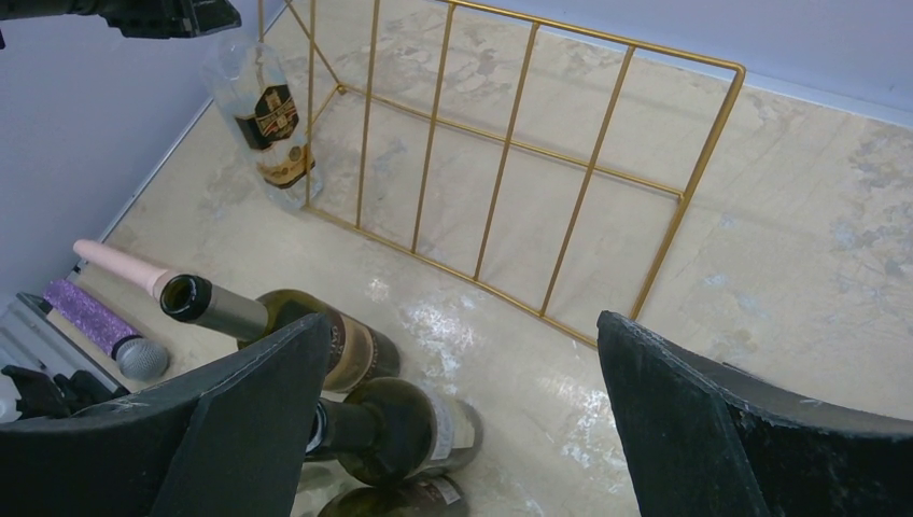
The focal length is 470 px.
- lateral delta fingertips to the wine bottle seen at (401, 433)
Options: 40 mm right | 40 mm left
- 40 mm left
- How much farther forward along the gripper's pointing direction is the wine bottle seen at (401, 433) than the fingertips?
Options: 47 mm | 79 mm | 131 mm
- 47 mm
